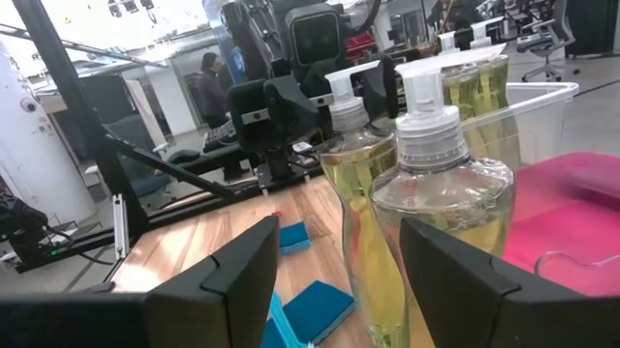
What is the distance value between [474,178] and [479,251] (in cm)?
6.5

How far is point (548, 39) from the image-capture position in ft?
12.060

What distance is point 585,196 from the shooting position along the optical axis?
432 mm

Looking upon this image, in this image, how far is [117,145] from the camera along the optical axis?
678 mm

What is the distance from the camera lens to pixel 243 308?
0.070 metres

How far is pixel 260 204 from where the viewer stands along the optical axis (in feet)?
2.361

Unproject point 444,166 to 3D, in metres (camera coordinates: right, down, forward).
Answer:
(0.058, -0.003, 0.137)

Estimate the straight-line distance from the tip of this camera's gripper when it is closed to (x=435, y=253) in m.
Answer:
0.035

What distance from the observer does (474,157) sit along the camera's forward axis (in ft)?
0.478

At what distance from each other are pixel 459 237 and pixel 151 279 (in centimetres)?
55.4

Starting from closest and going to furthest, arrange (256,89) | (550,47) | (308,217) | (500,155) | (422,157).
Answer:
(422,157)
(256,89)
(500,155)
(308,217)
(550,47)

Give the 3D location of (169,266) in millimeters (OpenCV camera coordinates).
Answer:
(-261, 167, 569)

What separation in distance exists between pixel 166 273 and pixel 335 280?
31.8 centimetres

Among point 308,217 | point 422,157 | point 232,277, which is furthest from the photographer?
point 308,217

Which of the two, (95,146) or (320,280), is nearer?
(320,280)

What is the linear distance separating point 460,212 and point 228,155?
82.7 cm

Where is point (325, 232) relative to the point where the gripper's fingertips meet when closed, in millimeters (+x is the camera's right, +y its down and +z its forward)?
(11, 82, 434)

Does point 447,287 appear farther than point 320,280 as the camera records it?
No

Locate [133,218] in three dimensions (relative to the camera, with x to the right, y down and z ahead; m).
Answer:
(-0.421, 0.105, 0.733)

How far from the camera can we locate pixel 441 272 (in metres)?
0.079

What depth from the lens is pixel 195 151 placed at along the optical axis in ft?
3.012

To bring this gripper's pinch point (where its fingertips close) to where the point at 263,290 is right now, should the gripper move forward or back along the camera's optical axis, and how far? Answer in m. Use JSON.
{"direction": "back", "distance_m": 0.024}

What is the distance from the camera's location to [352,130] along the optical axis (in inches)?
9.10

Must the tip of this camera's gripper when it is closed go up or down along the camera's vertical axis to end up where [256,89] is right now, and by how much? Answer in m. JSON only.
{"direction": "up", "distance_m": 0.095}

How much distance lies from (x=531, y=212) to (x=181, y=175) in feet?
2.412

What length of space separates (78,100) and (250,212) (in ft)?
1.339

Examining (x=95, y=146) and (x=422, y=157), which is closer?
(x=422, y=157)
